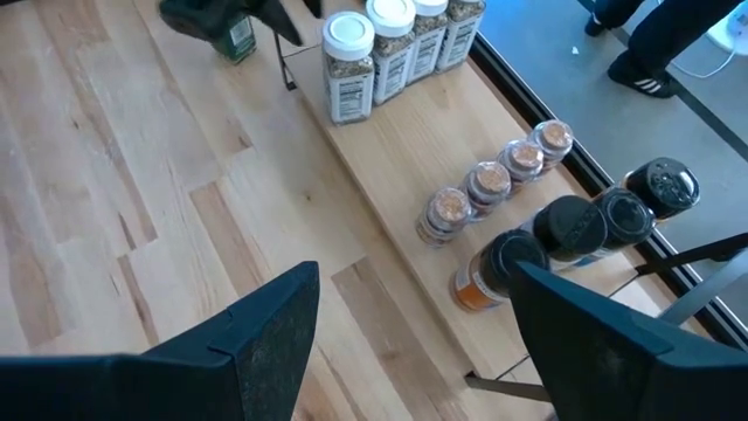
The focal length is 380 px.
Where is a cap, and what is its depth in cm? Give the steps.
Pixel: (348, 28)
Edges: (323, 36), (373, 36)
Apparent span = 373 - 323 = 50 px
Actual span ≈ 4.4 cm
Distance = focal length · actual span / apparent span = 380 · 4.4 / 50 = 33.4 cm
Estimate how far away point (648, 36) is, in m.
1.350
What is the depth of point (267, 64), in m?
0.487
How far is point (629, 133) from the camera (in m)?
1.506
